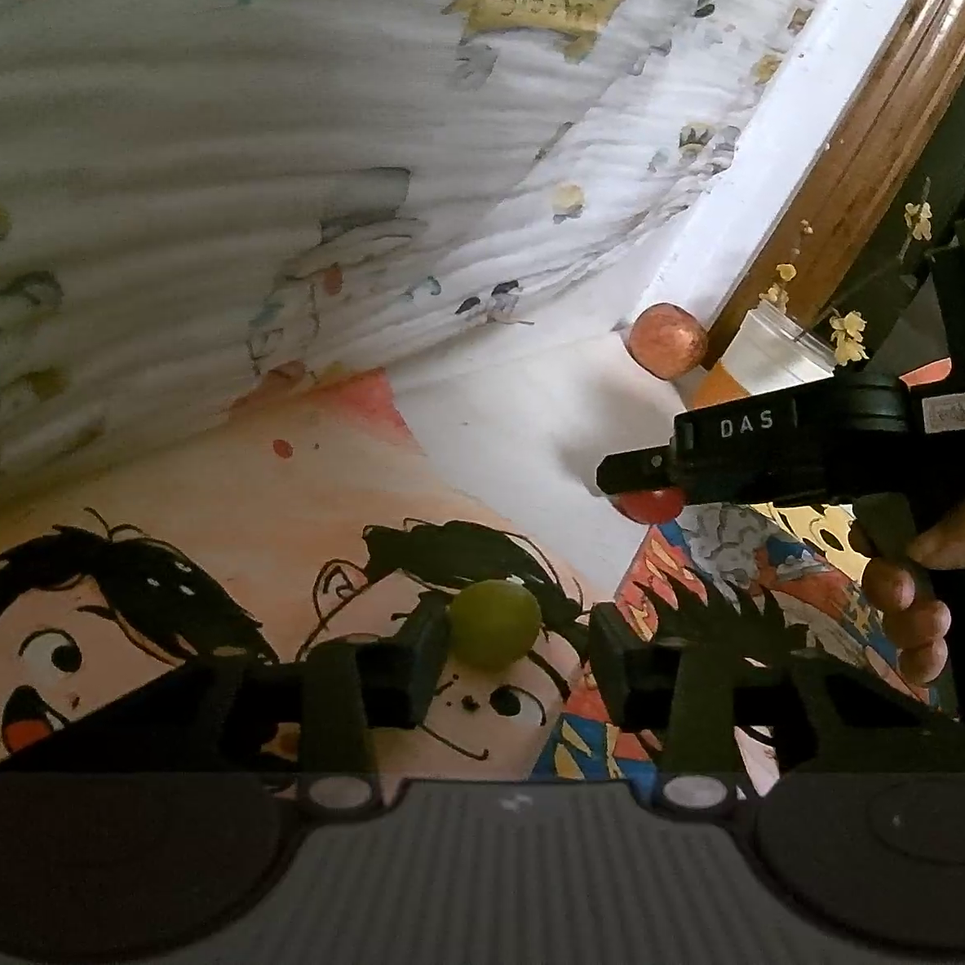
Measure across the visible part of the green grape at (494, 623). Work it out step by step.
Real size ≈ 2.7 cm
Edge pixels: (493, 580), (497, 672)
Size in the image = √((497 - 493)² + (672 - 580)²) = 92 px
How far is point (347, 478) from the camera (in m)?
0.197
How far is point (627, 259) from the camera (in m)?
0.434
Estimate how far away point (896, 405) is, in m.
0.154
